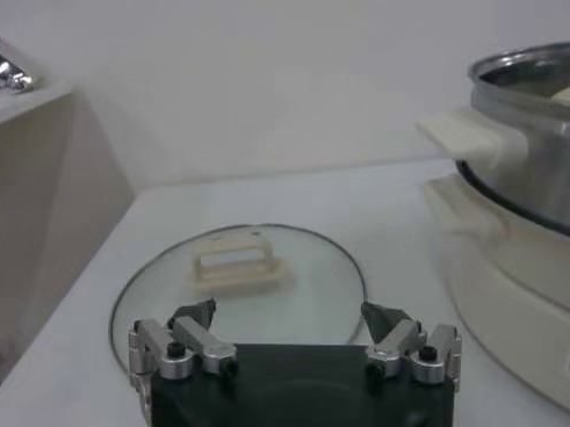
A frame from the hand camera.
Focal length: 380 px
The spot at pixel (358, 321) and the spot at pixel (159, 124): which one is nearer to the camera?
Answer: spot at pixel (358, 321)
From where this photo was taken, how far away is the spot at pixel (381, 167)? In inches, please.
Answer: 26.9
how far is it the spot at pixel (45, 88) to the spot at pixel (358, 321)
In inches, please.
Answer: 22.1
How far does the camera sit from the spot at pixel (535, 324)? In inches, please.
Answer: 10.6
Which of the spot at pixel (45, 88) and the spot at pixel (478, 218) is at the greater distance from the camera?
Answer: spot at pixel (45, 88)
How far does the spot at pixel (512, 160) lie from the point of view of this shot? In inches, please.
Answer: 9.3
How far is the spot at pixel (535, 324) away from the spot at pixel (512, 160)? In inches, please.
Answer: 4.8
